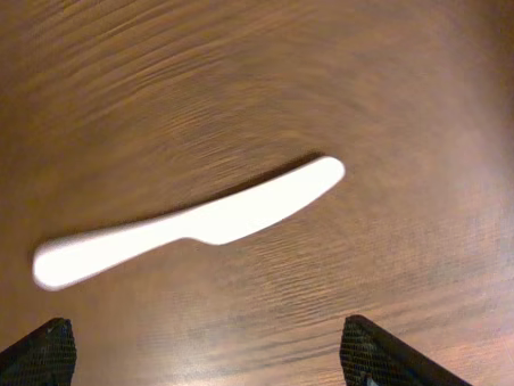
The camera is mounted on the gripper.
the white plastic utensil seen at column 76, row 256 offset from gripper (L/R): Left: 3.0 inches
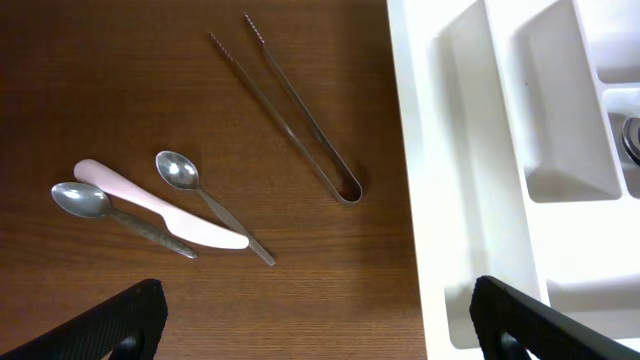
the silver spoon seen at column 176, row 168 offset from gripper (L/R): Left: 4.9 inches
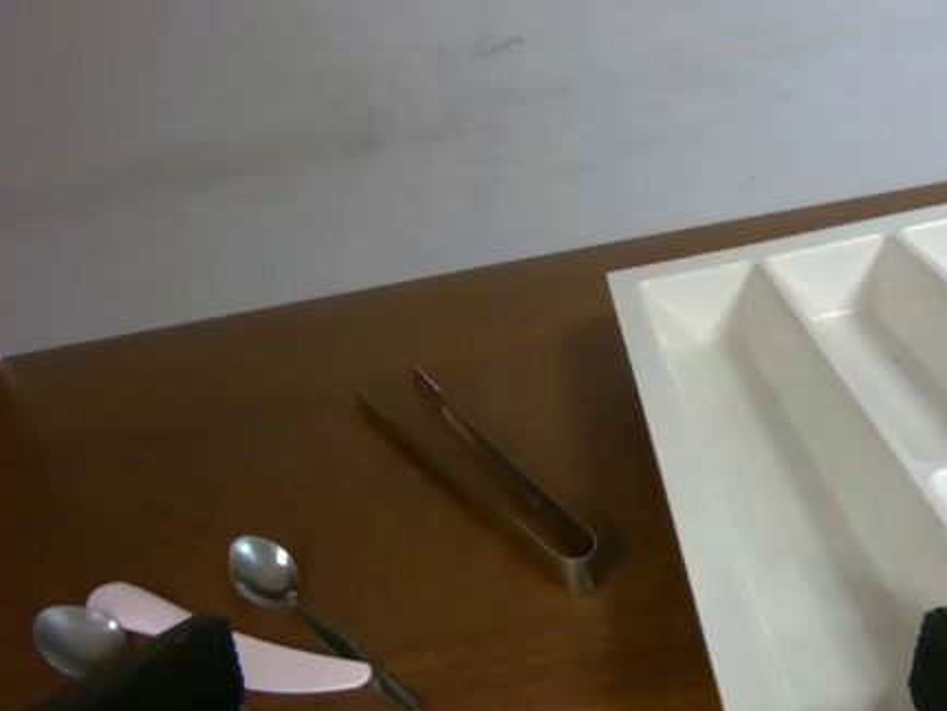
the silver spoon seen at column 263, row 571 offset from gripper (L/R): Left: 5.9 inches
